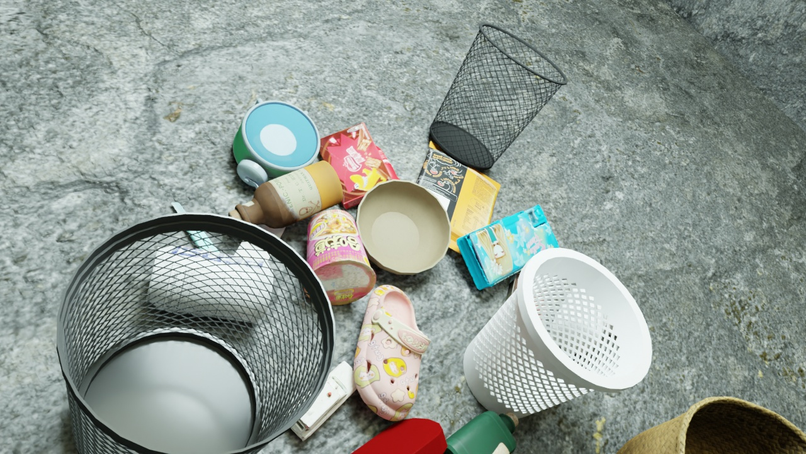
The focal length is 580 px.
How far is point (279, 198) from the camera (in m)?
0.774
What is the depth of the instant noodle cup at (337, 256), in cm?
80.8
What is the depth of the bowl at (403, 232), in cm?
89.5
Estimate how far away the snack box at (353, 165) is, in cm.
94.5
